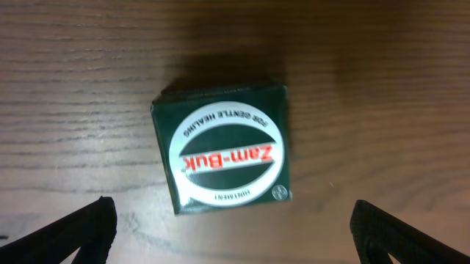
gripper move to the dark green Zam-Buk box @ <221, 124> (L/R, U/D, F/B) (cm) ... left: 0.5, up: 2.8 and forward: 2.9
